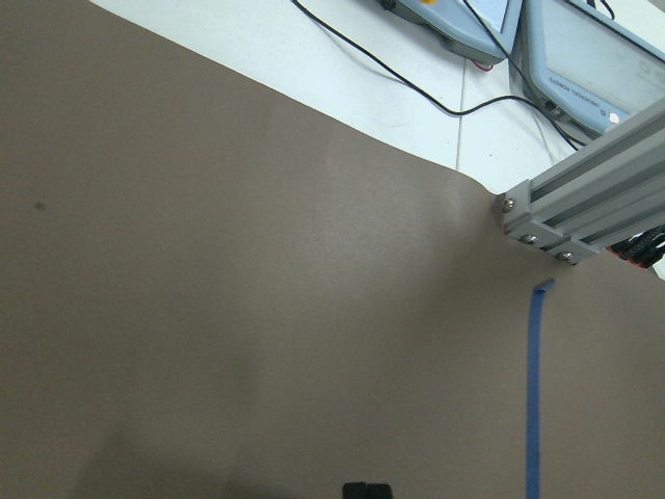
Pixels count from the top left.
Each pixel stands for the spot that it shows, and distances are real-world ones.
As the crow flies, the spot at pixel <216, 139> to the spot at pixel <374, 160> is 3.8 inches.
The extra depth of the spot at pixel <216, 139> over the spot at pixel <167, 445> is 2.4 inches.
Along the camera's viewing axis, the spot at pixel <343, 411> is 9.1 inches out.
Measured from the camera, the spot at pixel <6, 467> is 6.7 inches away.
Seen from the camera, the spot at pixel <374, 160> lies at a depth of 11.6 inches.
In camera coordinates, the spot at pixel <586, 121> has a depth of 22.6 inches.
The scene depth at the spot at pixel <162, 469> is 7.5 inches.
